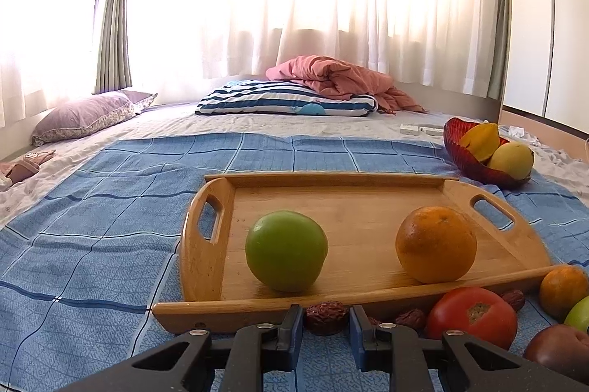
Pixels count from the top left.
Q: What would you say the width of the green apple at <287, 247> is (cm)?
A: 5.6 cm.
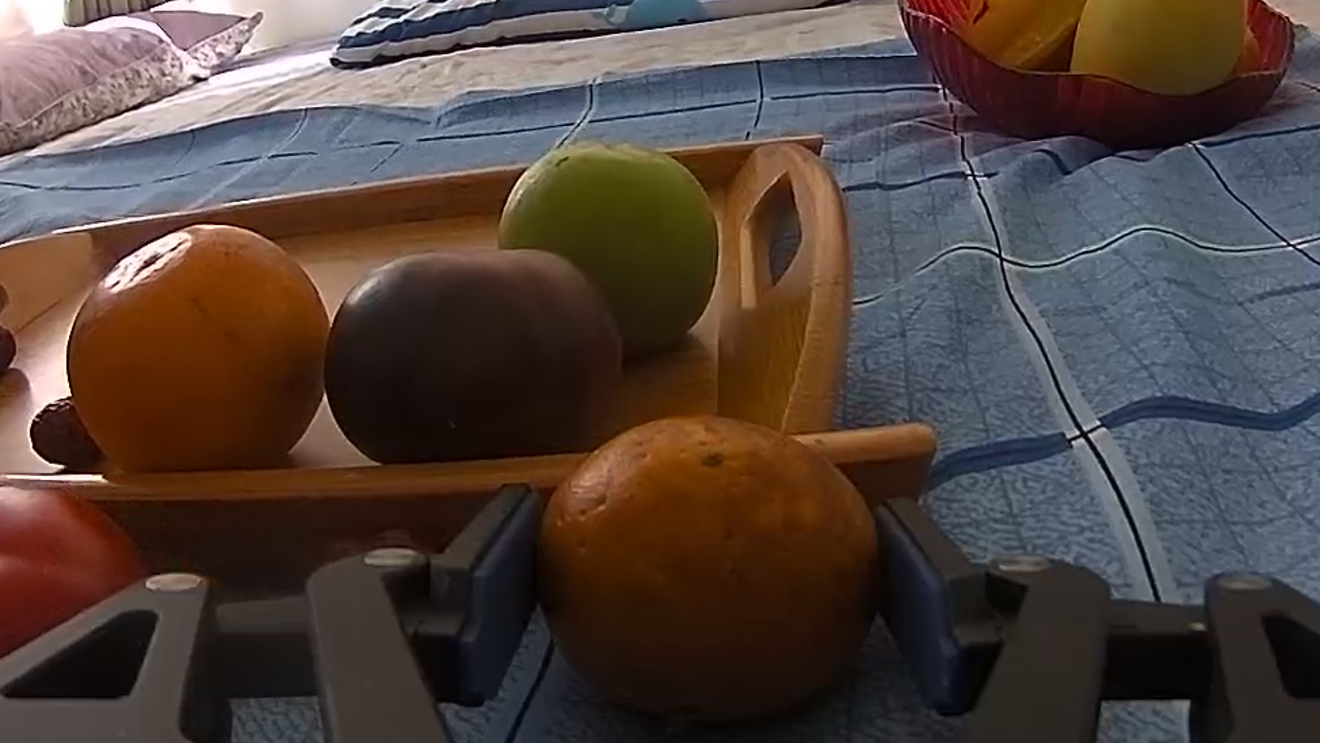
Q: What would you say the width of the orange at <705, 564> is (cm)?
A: 4.4 cm.
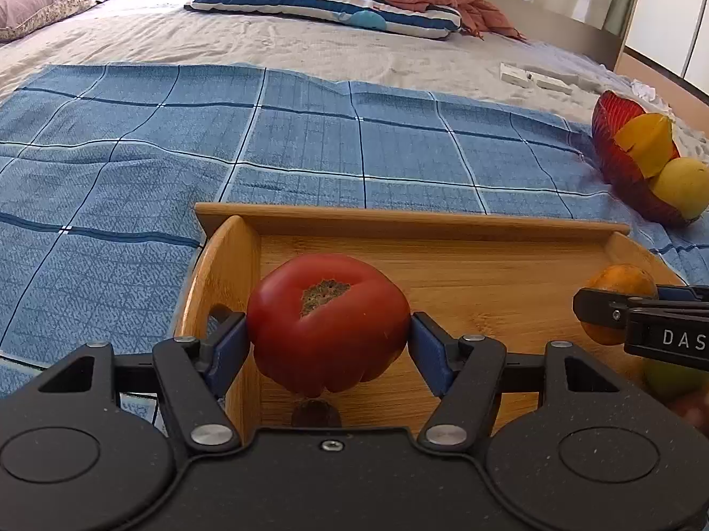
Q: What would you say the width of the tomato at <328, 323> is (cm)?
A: 5.9 cm.
